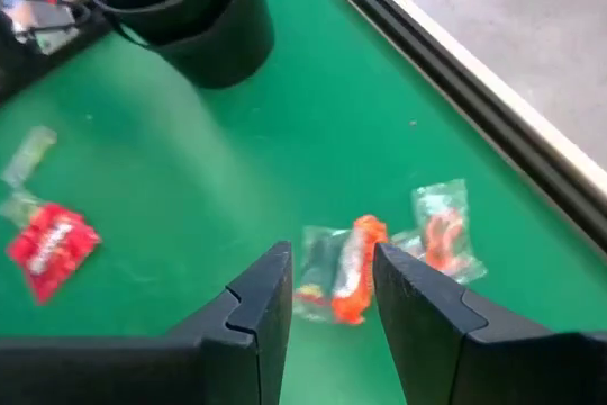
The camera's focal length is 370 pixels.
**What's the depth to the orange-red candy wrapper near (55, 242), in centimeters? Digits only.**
35.1

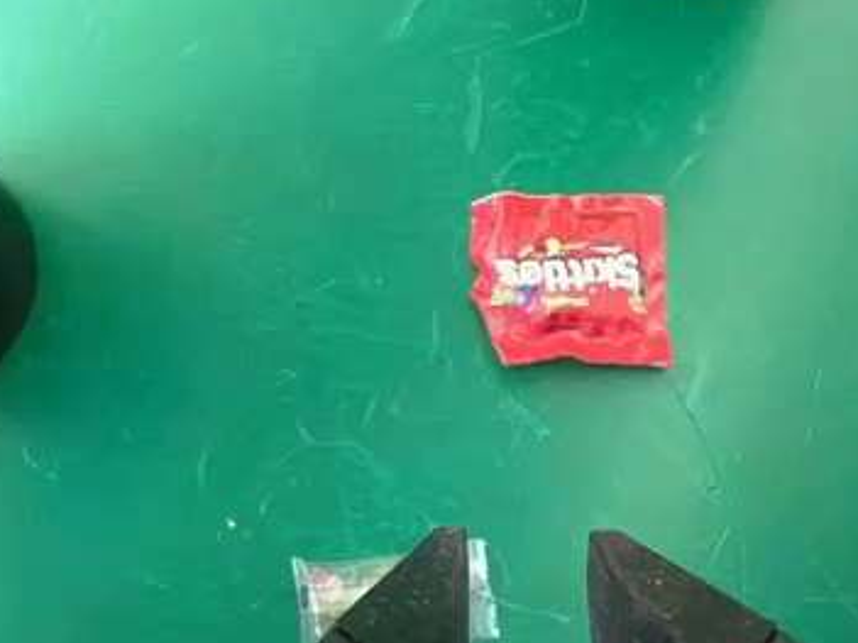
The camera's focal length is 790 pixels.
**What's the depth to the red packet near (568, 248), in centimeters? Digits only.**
31.7

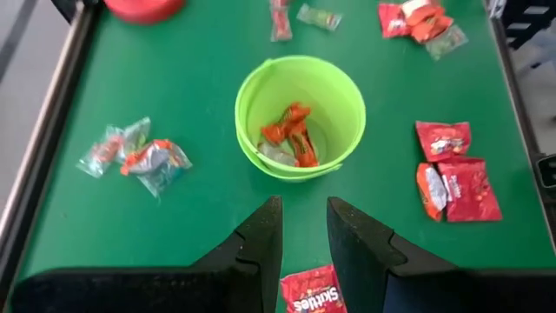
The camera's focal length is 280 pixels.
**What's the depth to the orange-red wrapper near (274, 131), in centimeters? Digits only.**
41.0

